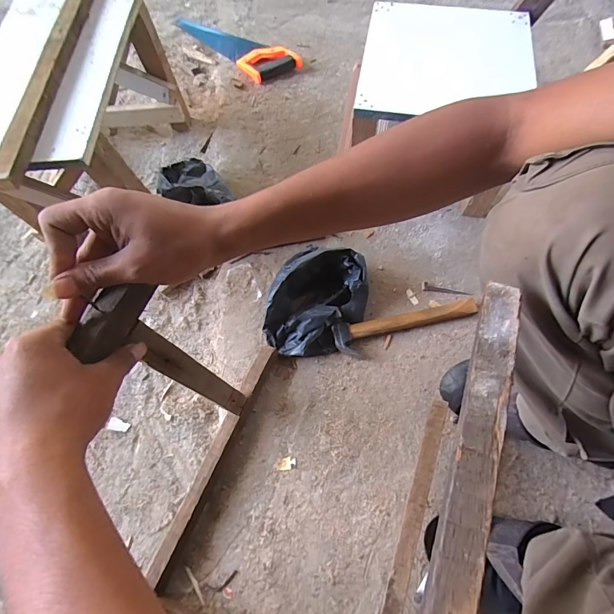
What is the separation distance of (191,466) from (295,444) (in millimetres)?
160

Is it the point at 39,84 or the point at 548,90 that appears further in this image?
the point at 39,84

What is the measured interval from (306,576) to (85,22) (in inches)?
35.63

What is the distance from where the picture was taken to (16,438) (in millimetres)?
215

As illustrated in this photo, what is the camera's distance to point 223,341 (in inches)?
24.84

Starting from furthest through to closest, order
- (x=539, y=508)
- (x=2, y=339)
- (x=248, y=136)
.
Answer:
1. (x=248, y=136)
2. (x=2, y=339)
3. (x=539, y=508)

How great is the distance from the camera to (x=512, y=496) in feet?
1.684

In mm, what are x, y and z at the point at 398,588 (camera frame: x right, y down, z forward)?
(105, 324, 424)

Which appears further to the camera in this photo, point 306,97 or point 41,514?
point 306,97

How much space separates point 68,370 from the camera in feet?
0.814

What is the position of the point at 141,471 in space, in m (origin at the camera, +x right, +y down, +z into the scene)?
(-0.246, 0.244, 0.557)

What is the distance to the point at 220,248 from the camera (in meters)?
0.283

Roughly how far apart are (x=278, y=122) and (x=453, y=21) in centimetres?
38.9

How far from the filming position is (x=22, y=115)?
499 millimetres

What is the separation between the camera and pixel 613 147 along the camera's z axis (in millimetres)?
222

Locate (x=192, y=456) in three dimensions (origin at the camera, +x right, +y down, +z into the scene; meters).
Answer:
(-0.173, 0.226, 0.564)

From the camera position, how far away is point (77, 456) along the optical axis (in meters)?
0.220

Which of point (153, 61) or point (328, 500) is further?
point (153, 61)

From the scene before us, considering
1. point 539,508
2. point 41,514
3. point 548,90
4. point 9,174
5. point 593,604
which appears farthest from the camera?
point 539,508

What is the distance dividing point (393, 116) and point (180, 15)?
86.7cm

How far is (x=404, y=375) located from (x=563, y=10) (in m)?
1.123

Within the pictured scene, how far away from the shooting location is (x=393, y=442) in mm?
555

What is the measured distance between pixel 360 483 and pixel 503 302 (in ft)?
1.294
